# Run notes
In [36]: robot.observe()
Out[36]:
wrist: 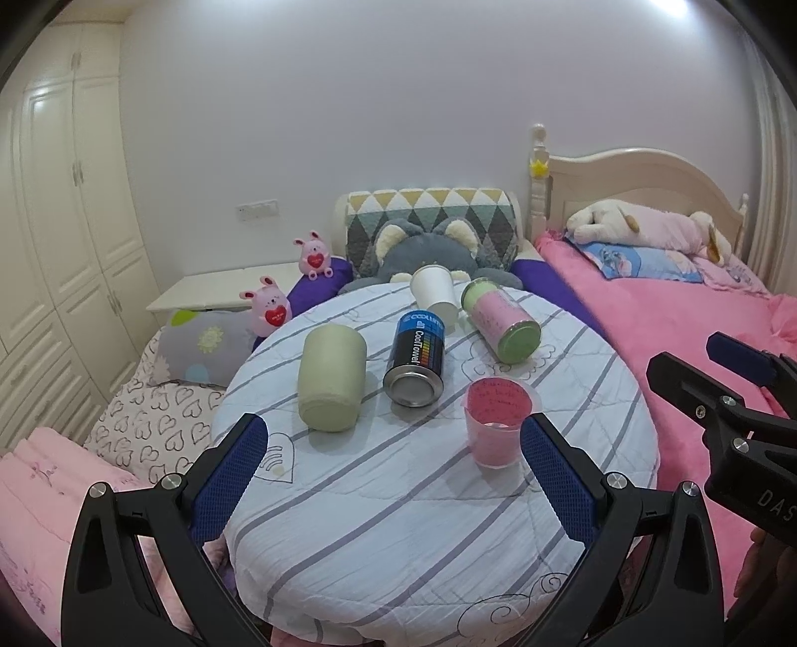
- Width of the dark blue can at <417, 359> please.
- 58 mm
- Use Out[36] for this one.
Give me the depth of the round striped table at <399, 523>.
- 219 mm
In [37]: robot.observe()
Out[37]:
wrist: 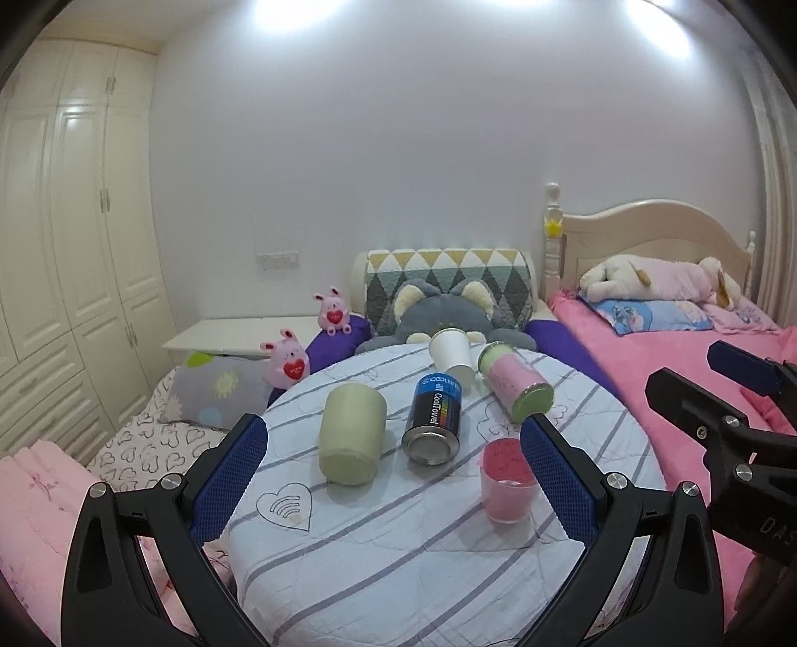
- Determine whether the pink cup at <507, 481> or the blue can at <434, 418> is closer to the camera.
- the pink cup
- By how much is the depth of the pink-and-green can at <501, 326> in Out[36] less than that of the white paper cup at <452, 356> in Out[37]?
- 100 mm
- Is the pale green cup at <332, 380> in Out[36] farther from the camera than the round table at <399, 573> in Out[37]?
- yes
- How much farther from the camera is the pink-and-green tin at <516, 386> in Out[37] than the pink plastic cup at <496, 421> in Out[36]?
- 119 mm
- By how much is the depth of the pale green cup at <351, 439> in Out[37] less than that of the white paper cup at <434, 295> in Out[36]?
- 143 mm
